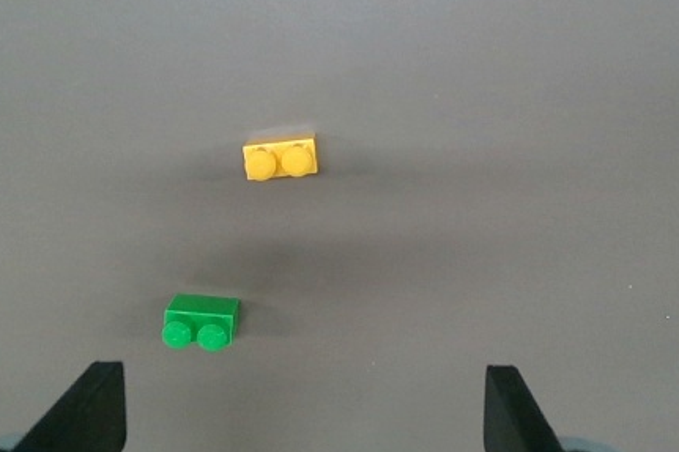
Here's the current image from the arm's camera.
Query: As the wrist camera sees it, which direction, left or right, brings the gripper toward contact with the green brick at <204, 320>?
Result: left
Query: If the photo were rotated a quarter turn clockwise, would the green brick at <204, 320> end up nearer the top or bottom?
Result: top
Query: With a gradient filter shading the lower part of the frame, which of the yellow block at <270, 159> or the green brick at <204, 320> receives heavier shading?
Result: the green brick
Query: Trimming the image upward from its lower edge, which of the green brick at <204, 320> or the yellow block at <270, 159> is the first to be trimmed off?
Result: the green brick
